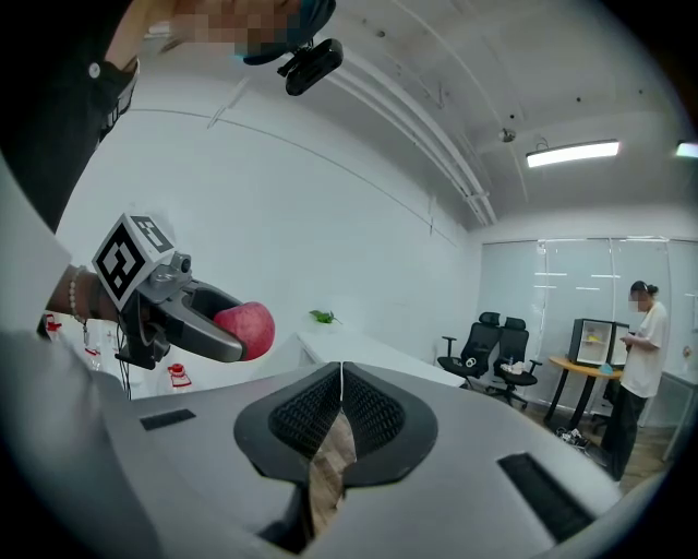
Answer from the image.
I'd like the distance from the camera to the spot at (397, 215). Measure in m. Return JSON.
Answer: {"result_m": 1.60}
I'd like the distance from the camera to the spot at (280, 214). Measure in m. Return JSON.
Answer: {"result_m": 1.03}
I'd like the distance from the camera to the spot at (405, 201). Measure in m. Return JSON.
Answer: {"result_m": 1.66}
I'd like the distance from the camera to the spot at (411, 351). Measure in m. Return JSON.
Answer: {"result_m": 1.84}
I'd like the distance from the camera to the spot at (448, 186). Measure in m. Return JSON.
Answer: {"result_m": 2.23}
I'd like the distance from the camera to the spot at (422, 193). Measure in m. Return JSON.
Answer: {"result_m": 1.83}
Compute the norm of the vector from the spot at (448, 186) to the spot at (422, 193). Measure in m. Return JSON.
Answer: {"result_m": 0.92}
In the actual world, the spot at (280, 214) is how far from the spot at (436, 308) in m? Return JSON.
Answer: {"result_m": 2.13}
